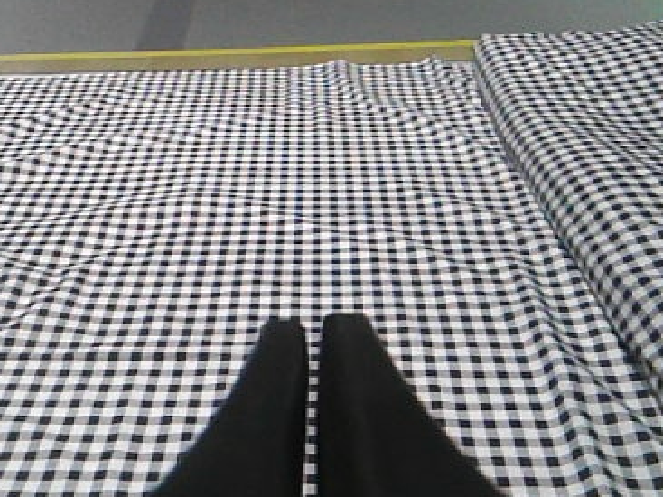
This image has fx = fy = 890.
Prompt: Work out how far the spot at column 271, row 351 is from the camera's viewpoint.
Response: About 10.5 centimeters

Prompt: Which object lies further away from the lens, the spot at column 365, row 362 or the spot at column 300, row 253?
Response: The spot at column 300, row 253

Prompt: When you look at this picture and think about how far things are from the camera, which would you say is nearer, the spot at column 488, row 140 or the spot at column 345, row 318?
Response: The spot at column 345, row 318

